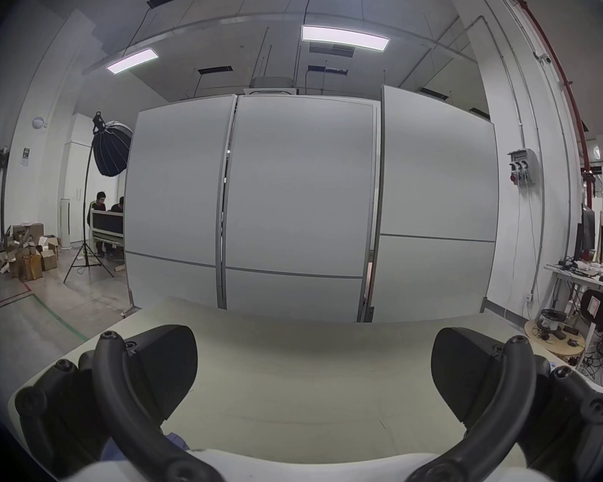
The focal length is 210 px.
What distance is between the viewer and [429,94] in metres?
5.029

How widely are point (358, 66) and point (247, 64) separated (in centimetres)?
337.8

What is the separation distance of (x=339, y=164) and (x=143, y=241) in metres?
1.568

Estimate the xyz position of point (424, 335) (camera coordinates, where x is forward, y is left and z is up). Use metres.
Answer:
(0.828, -0.573, -0.462)

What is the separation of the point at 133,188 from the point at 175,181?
0.464 meters

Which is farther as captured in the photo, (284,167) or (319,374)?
(284,167)

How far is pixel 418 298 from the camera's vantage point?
4.399 feet

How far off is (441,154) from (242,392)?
1.746m

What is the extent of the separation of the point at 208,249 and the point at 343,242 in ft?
2.953

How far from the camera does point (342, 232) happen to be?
1.314 metres

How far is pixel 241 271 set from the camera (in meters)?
1.375

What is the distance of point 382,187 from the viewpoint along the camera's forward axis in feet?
4.139

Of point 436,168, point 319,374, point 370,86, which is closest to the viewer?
point 319,374

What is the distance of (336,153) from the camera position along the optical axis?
1.251 m

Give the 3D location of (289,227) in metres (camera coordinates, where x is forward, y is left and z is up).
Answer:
(1.325, 0.074, 0.083)

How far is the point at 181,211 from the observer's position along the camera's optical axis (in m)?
1.324

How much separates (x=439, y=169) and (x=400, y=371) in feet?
4.323

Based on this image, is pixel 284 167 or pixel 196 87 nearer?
pixel 284 167

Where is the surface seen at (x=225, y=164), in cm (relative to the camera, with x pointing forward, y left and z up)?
(128.3, 51.3, 49.7)

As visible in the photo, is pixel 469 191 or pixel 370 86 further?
pixel 370 86

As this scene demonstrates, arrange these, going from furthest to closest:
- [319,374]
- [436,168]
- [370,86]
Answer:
[370,86]
[436,168]
[319,374]

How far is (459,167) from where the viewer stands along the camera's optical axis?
3.984 ft

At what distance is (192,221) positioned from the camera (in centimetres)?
132.9
